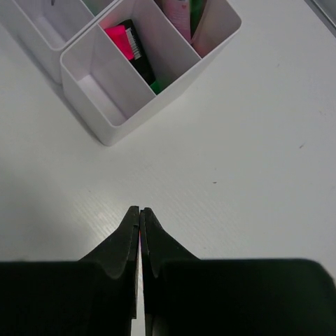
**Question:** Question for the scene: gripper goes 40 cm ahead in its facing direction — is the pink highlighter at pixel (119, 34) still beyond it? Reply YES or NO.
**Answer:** NO

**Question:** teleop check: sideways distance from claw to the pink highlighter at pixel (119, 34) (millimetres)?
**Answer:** 20 left

